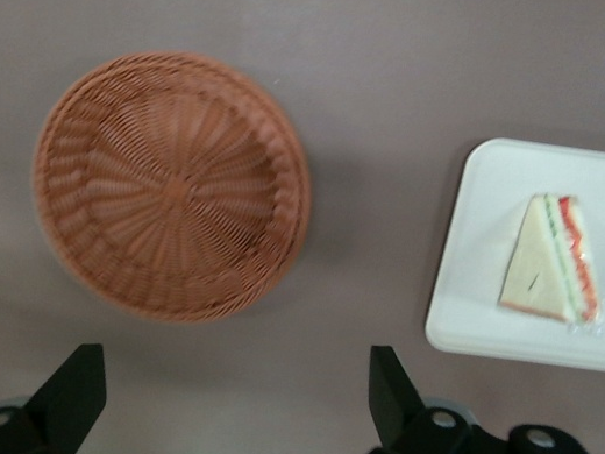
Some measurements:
**the move, not forward, that aims the claw at the round brown woven wicker basket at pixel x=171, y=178?
1: left by 0.102 meters and up by 0.026 meters
2: right by 0.102 meters and down by 0.026 meters
3: left by 0.102 meters and down by 0.026 meters
4: right by 0.102 meters and up by 0.026 meters**
1: left by 0.102 meters and up by 0.026 meters

**How far must you still advance to be level with the round brown woven wicker basket?
1: 0.358 meters
2: 0.520 meters**
1: 0.358 meters

